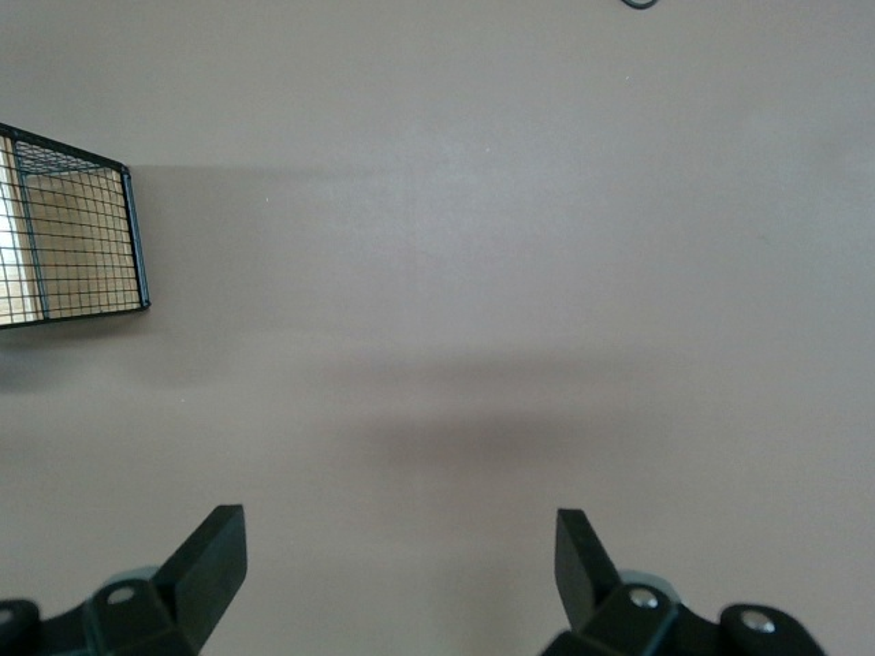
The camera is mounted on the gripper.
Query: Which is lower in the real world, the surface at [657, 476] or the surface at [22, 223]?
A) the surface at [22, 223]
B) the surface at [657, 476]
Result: B
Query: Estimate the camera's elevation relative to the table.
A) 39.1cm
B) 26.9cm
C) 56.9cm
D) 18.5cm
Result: C
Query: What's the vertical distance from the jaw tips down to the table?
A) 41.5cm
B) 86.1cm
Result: A
